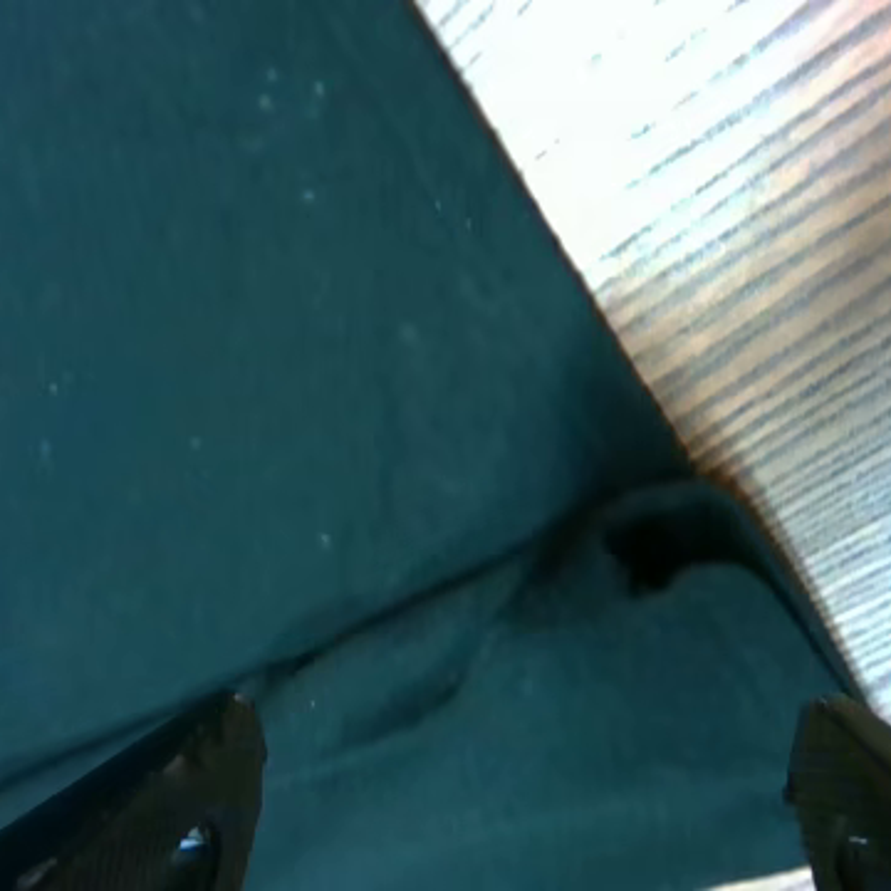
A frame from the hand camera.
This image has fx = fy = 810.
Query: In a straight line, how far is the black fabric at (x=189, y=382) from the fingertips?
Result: 159 mm
